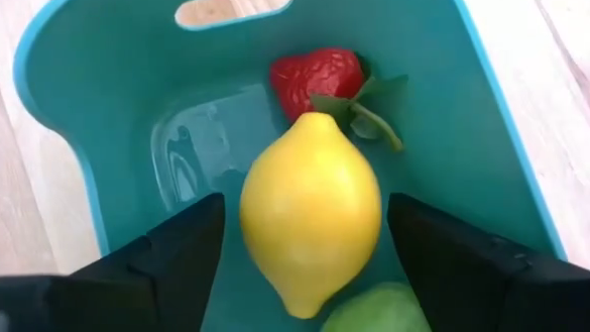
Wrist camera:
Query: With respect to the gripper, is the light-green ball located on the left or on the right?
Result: Right.
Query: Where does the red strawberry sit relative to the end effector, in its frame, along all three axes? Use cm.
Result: 0 cm to the right, 4 cm up, 1 cm forward.
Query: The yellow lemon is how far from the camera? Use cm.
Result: 8 cm.
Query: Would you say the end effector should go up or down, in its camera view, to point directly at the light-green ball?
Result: Down.
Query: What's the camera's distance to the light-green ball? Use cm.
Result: 9 cm.
